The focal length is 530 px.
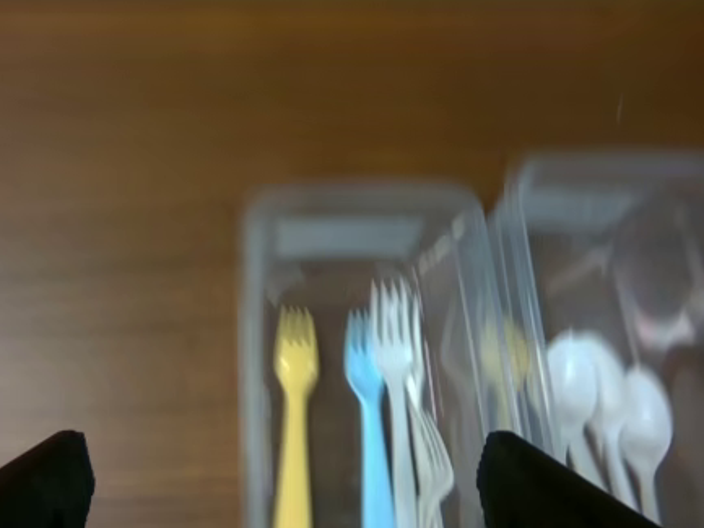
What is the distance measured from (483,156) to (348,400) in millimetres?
219

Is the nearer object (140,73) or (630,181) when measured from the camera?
(630,181)

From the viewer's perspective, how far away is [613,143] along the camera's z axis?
0.454m

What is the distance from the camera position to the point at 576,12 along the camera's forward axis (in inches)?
19.44

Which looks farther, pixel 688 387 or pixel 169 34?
pixel 169 34

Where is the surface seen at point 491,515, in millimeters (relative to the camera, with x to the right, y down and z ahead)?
(24, 44, 94)

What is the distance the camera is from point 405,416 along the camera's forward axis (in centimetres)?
35.4

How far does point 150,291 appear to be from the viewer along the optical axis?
354mm

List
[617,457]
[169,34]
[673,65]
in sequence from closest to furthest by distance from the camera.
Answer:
[617,457], [169,34], [673,65]

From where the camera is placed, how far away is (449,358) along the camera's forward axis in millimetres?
371

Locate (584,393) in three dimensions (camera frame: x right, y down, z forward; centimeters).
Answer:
(15.2, 8.6, 36.6)

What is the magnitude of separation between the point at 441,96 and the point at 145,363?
310mm

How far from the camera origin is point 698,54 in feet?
1.635

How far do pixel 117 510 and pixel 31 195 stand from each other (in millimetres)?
229

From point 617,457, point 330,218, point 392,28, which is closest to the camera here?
point 330,218

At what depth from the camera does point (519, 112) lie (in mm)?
450

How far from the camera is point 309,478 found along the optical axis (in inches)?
13.12

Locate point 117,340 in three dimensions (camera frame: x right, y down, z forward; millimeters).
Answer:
(-158, 52, 340)

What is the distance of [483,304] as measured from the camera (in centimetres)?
38.9

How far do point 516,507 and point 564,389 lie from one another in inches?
12.07

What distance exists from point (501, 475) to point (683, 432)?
1.201 ft

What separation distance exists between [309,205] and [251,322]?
0.106 metres

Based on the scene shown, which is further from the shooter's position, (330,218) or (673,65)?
(673,65)
